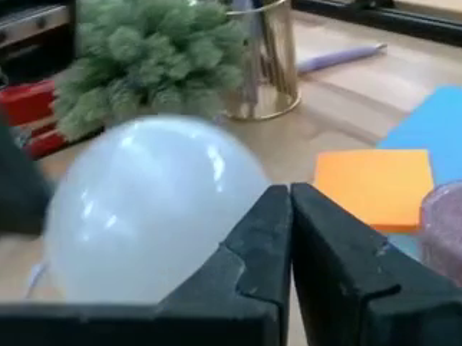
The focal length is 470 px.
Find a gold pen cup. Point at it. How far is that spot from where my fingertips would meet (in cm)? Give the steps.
Where the fingertips would meet: at (293, 212), depth ≈ 10.9 cm
Gold pen cup: at (267, 96), depth ≈ 41.8 cm
Ahead = object depth − fingertip depth = 41.8 − 10.9 = 30.9 cm
Right of the fingertips ≈ 0.7 cm
Down from the fingertips ≈ -5.1 cm
Total distance = √(ahead² + right² + down²) = √(30.9² + 0.7² + (-5.1)²) = 31.3 cm
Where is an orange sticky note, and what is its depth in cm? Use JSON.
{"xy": [375, 181], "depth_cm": 30.3}
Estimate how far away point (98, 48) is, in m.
0.305
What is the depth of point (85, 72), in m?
0.314
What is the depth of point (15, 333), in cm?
3.4
